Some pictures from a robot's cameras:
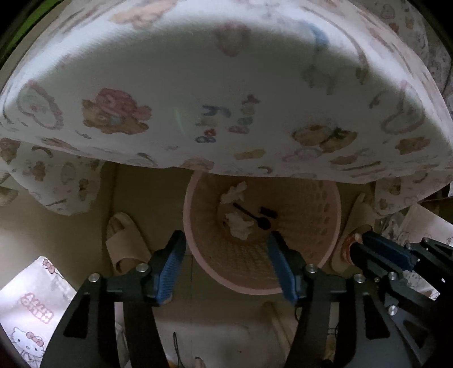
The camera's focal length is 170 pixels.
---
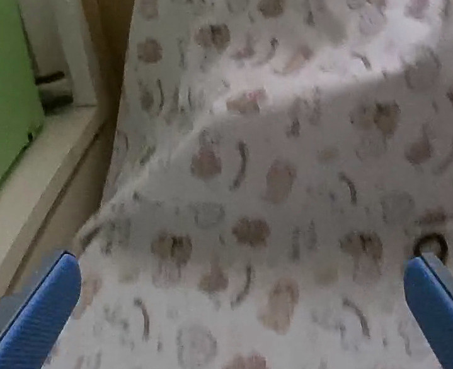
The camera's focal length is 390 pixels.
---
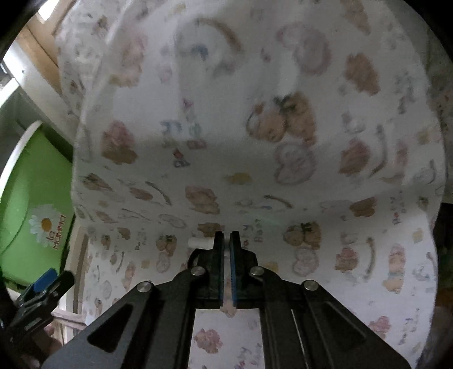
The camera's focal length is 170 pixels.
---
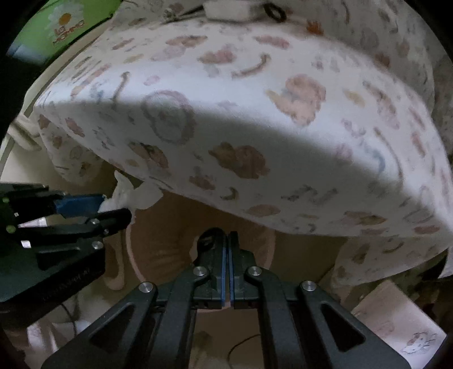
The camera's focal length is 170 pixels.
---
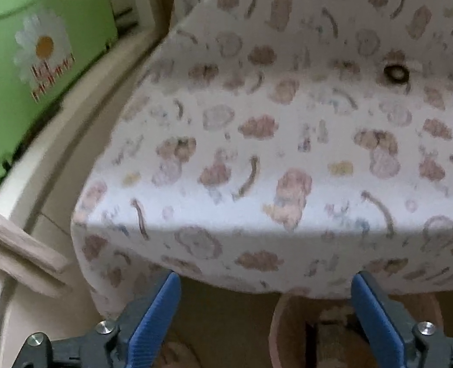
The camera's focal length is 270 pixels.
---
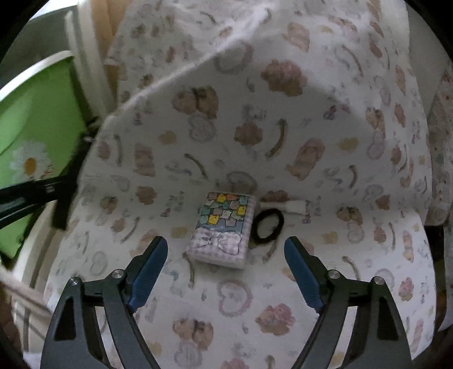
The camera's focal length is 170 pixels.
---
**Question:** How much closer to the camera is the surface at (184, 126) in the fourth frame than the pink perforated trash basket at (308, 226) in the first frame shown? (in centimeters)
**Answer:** 22.2

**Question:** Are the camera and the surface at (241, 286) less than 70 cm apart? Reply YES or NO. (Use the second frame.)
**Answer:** YES

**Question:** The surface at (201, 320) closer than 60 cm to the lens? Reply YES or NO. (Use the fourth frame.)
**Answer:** YES

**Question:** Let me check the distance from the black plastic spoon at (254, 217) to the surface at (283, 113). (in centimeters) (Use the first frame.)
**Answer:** 39.2

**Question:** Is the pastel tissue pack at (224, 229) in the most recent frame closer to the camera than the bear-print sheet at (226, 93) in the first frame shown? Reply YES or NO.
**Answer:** NO

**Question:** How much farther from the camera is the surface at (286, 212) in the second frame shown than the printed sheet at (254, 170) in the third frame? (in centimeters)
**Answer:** 23.2

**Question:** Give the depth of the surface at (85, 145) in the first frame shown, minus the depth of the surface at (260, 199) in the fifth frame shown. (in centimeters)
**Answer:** -10.5

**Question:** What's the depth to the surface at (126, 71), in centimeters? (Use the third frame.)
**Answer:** 7.9

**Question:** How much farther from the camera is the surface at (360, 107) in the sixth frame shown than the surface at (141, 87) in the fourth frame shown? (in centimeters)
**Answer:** 2.7

